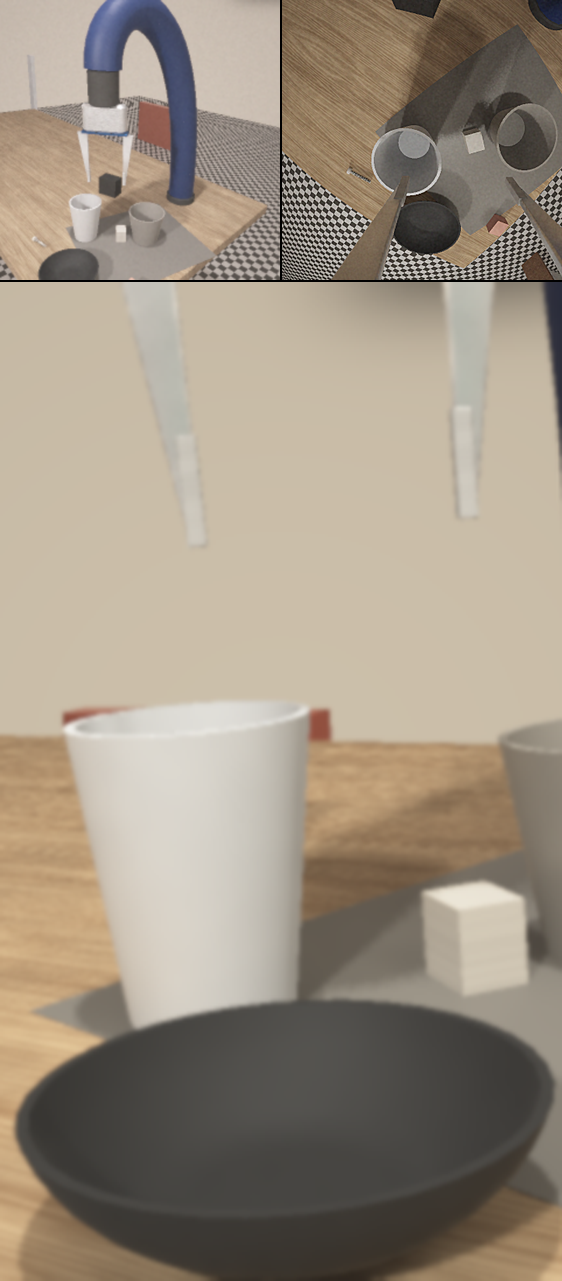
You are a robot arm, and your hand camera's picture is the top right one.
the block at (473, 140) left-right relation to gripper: Right.
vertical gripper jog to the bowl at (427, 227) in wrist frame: 0.17 m down.
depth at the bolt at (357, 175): 0.31 m.
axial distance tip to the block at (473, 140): 0.12 m.
